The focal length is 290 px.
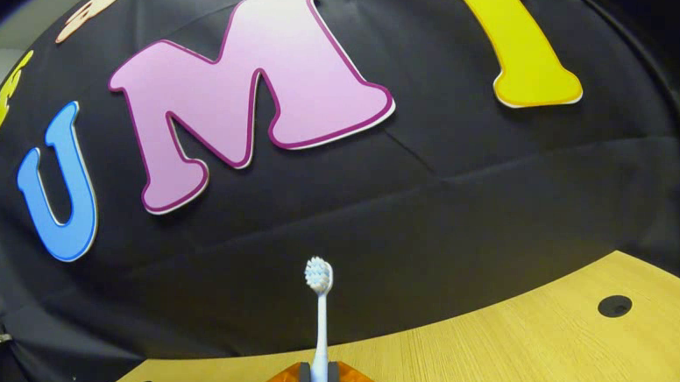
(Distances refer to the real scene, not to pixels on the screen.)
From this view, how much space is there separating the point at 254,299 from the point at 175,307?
0.549 ft

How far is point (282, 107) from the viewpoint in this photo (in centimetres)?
32.3

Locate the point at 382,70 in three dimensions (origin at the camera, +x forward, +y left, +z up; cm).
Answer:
(31.4, -5.3, 16.9)

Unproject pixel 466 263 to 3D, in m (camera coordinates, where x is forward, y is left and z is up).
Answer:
(0.344, -0.174, -0.103)

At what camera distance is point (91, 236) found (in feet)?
1.167

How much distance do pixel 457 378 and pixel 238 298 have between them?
333 millimetres

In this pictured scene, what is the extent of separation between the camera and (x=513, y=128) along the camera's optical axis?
31.3cm

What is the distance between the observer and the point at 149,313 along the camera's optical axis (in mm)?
403

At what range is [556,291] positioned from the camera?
0.955 feet

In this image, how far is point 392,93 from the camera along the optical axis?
0.318 metres

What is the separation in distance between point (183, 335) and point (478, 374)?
51.1 centimetres

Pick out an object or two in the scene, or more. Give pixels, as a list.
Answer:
- toothbrush (320, 316)

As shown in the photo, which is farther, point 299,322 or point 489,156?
point 299,322

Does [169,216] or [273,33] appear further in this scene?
[169,216]

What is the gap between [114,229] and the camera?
357mm

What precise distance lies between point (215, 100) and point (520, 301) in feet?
1.681

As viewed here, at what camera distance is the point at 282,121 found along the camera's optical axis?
1.067 ft
